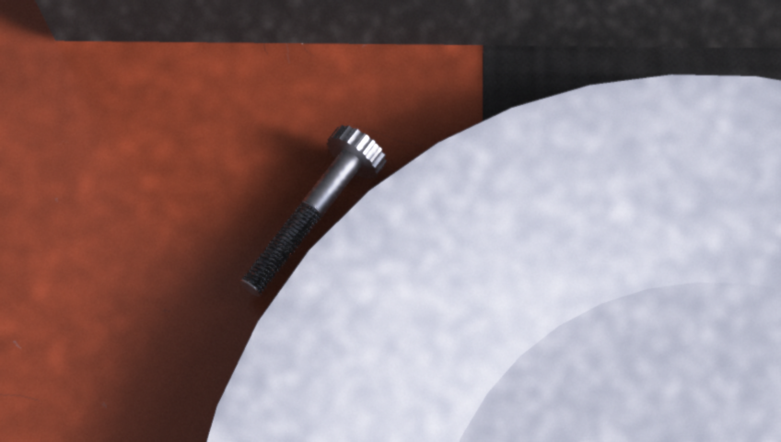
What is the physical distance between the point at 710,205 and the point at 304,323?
95 millimetres

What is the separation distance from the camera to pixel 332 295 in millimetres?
226

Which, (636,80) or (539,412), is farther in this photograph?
(636,80)

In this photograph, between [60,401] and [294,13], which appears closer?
[60,401]

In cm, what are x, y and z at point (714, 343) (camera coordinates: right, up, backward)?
(7.0, -2.7, -23.1)

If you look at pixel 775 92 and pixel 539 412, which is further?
pixel 775 92

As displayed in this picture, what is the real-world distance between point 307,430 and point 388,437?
1.7 cm

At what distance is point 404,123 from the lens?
262 mm

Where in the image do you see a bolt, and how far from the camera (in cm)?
[317, 202], 24.1 cm

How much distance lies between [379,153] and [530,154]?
0.113 ft

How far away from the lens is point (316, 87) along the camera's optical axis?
0.875 feet

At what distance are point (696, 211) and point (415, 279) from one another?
0.216 ft

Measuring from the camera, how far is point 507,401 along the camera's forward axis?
0.226 m

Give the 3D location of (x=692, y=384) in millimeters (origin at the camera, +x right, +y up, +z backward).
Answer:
(65, -35, -227)

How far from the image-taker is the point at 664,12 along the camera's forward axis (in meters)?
0.257

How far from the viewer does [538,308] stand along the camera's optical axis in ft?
0.765

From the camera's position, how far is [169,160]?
0.847ft

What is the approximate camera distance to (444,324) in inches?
8.97
